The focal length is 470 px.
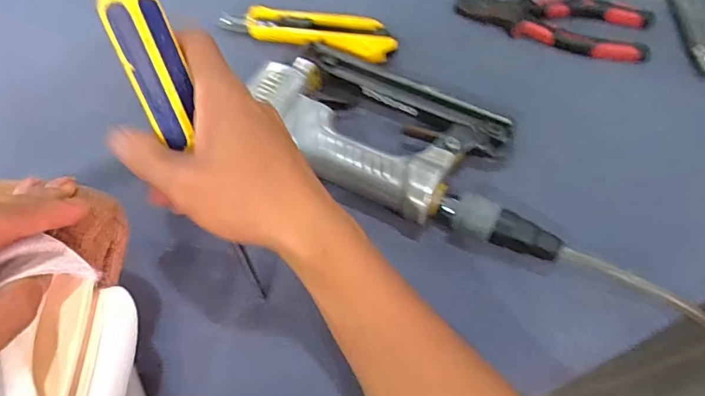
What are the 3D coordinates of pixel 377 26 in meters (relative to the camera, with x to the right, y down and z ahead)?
(0.021, -0.141, 0.396)

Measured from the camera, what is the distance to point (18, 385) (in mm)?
227

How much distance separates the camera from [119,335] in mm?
261

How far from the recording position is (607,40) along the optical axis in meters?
0.376

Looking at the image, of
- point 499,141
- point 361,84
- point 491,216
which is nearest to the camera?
point 491,216

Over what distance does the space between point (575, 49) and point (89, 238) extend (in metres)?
0.373

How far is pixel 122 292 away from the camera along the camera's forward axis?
26.3 centimetres

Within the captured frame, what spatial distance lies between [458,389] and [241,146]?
161mm

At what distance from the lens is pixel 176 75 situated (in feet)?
0.830

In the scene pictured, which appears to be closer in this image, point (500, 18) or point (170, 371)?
point (170, 371)

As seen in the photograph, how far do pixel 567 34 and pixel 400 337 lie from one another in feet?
0.963

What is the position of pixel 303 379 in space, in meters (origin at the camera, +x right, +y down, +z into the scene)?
(-0.033, 0.120, 0.309)

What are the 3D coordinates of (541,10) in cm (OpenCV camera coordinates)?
(15.8, -15.6, 39.6)

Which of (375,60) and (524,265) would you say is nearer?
(524,265)

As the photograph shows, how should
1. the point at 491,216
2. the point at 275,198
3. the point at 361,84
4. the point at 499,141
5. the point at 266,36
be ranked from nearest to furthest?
the point at 275,198, the point at 491,216, the point at 499,141, the point at 361,84, the point at 266,36

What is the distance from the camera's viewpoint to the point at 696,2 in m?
0.381

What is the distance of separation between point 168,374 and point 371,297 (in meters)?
0.167

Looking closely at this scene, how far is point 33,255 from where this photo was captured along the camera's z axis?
23.7 cm

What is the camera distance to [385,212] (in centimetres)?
33.9

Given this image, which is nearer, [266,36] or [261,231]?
[261,231]

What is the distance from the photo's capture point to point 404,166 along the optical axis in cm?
32.2

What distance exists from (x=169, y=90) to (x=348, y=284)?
0.448 feet

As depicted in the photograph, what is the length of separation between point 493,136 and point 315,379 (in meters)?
0.209
